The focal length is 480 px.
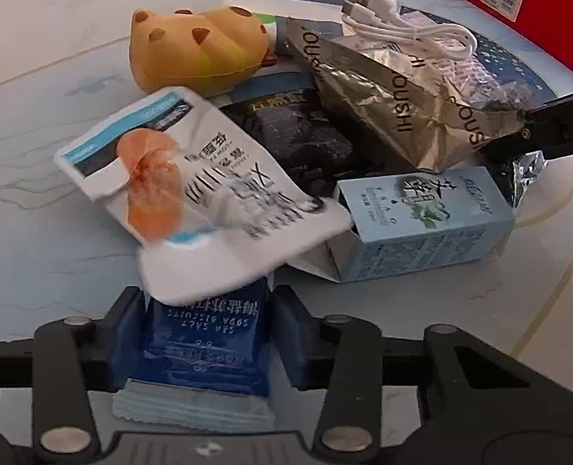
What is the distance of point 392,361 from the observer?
99 mm

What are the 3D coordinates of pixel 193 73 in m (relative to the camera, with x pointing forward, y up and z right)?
(0.226, 0.079, -0.045)

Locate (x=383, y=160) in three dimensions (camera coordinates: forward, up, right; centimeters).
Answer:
(20.0, 3.0, 4.1)

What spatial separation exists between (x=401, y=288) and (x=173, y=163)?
0.106 metres

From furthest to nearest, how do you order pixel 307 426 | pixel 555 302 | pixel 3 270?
1. pixel 555 302
2. pixel 3 270
3. pixel 307 426

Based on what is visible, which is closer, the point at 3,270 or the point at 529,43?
the point at 3,270

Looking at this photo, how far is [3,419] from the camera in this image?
13.9cm

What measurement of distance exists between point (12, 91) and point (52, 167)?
86 millimetres

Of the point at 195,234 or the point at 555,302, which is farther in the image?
the point at 555,302

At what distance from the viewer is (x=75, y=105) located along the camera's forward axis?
25.3 centimetres

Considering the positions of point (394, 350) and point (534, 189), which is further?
point (534, 189)

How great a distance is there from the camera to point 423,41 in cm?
25.1

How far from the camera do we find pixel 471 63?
254 millimetres

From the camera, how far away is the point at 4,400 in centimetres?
14.3

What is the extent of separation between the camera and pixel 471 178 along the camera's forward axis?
7.67 inches

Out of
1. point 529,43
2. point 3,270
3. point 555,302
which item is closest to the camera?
point 3,270

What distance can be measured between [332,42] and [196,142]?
7.1 centimetres

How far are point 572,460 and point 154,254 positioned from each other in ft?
0.397

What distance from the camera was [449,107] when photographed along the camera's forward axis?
0.180 m

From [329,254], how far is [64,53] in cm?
23.2

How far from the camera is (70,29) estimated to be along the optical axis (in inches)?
12.13

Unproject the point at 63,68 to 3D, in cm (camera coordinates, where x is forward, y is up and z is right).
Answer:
(27.5, 10.6, -14.3)

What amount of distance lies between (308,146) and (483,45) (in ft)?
0.830
